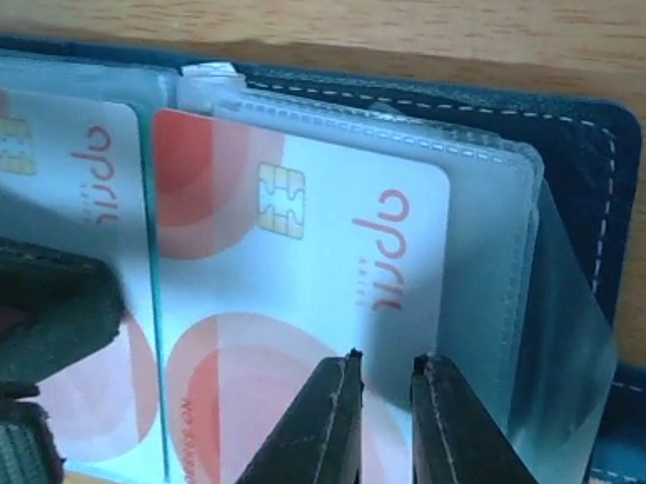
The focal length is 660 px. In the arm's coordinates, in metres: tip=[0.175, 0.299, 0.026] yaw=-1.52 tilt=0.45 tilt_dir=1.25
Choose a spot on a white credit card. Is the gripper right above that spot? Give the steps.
White credit card: at (304, 246)
Spot straight below the gripper: (395, 379)
Gap right in the picture ≈ -0.015 m
Gap up in the picture ≈ 0.018 m
Picture right, in the arm's axes = (cos(yaw), sin(yaw)) = (cos(-1.52), sin(-1.52)) = (0.051, -0.999)
Picture up, in the arm's axes = (-sin(yaw), cos(yaw)) = (0.999, 0.051)
Move = gap right × picture right + gap up × picture up = -0.015 × (0.051, -0.999) + 0.018 × (0.999, 0.051) = (0.017, 0.016) m
New position = tip + move = (0.175, 0.299) + (0.017, 0.016) = (0.192, 0.315) m
Length of the move = √(0.017² + 0.016²) = 0.023 m
Lined up (within 0.02 m)? 0.023 ≥ 0.02, so no
